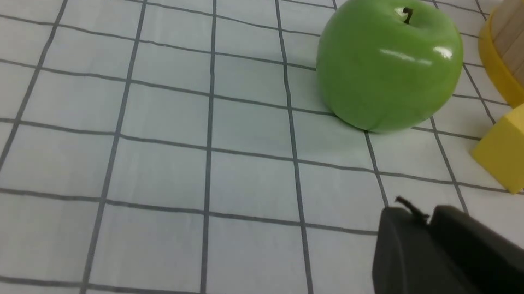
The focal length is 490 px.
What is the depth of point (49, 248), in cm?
20.5
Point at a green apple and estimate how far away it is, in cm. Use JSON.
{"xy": [390, 42], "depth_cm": 25.4}
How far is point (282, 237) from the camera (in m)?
0.23
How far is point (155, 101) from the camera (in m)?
0.28
